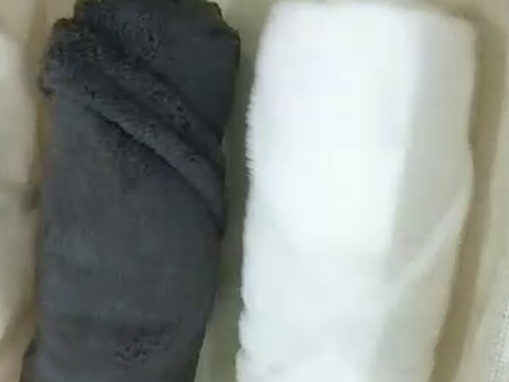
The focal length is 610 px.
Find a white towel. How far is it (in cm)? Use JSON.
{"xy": [361, 105], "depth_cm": 17.9}
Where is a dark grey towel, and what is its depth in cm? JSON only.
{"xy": [142, 63], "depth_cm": 20.4}
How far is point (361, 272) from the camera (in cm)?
19.4
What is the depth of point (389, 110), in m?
0.178
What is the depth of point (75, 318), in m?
0.236
